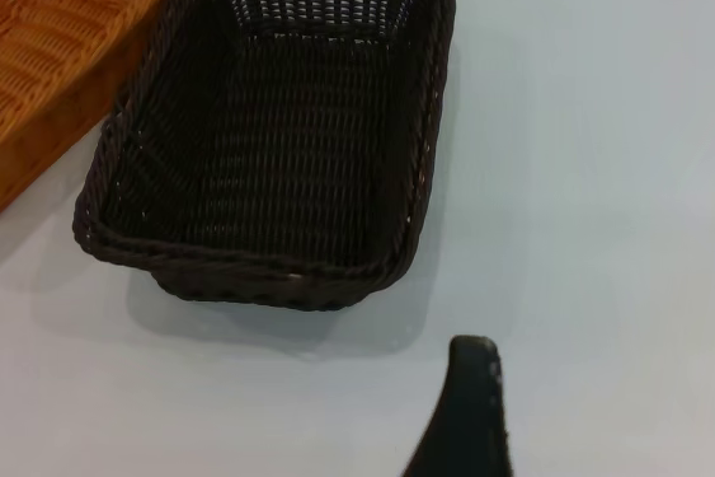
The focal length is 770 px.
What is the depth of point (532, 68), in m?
0.638
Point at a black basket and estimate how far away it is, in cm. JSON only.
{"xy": [286, 110], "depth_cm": 60.8}
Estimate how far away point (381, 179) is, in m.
0.570
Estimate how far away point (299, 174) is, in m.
0.572
